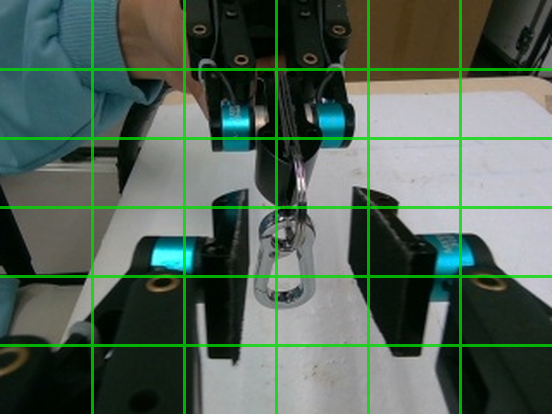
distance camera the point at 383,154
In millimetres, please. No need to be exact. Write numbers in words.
Four hundred twenty millimetres.

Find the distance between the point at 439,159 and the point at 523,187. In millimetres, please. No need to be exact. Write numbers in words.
Eighty-two millimetres.

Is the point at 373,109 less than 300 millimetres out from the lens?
No.

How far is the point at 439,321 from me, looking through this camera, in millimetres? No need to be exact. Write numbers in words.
Two hundred sixty-four millimetres.

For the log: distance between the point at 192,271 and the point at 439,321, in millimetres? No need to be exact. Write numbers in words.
Two hundred thirty-seven millimetres.

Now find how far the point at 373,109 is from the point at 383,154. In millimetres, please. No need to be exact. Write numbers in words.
One hundred five millimetres.

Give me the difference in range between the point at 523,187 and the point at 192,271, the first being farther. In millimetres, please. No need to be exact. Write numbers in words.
Two hundred ninety-seven millimetres.

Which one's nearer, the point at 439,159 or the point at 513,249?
The point at 513,249.

